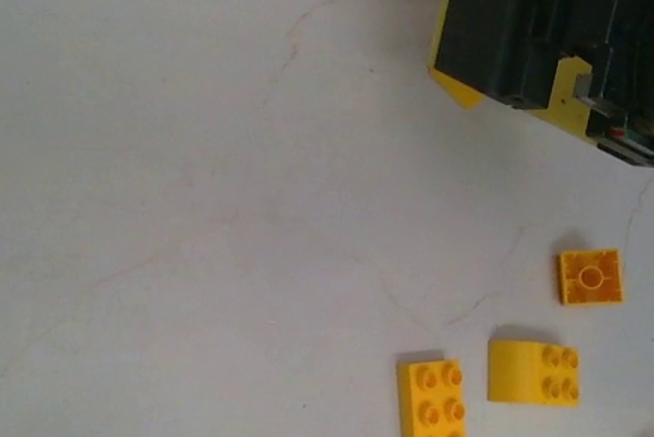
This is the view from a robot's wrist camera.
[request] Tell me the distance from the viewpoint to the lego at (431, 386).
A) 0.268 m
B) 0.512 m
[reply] A
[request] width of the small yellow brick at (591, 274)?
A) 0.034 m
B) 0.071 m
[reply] A
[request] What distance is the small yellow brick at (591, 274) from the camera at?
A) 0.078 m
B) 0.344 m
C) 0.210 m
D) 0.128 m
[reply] B
